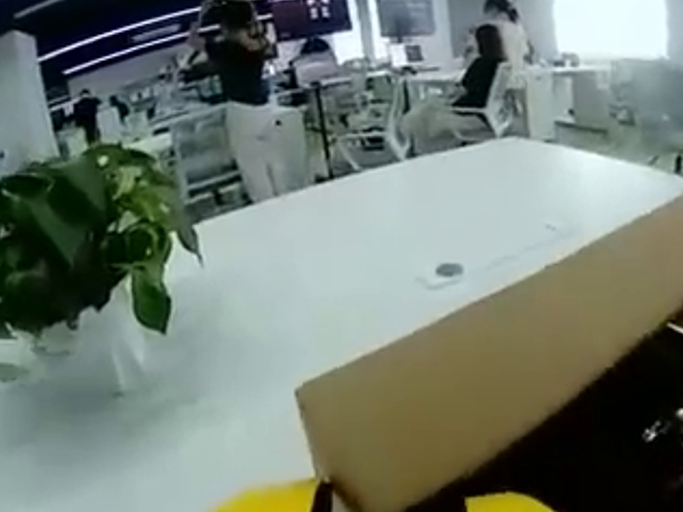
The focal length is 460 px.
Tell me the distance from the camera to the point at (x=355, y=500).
It's 0.089 meters away.

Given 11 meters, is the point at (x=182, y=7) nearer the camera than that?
Yes

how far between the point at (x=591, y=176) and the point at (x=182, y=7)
6.124 meters

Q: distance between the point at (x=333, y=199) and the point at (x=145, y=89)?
5.901 meters or so.

